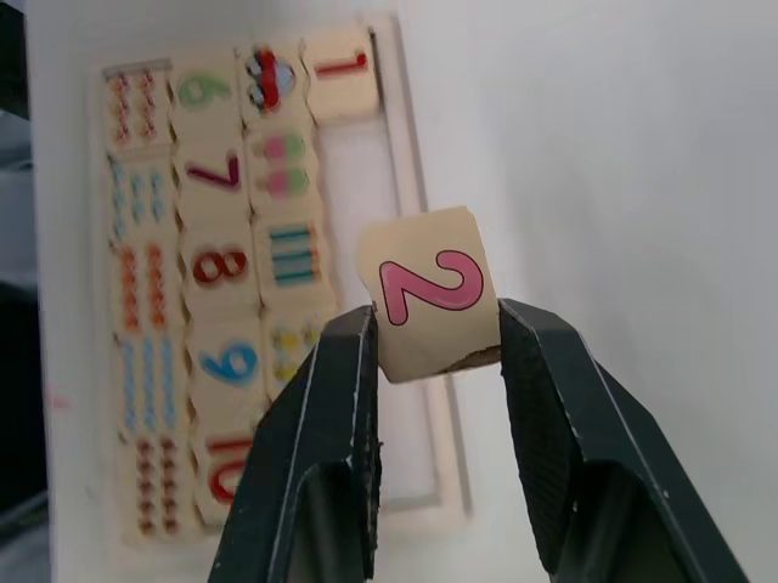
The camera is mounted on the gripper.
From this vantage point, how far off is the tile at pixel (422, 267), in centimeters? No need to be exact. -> The depth is 10 cm.
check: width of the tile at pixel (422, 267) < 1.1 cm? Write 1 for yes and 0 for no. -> 0
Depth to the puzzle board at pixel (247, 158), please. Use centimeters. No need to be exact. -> It's 18 cm away.
